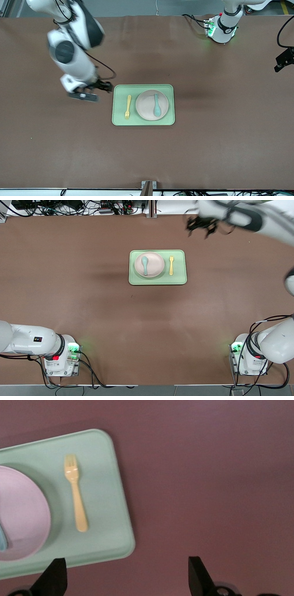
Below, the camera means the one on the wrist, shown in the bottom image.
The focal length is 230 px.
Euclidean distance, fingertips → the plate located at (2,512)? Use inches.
15.6 inches
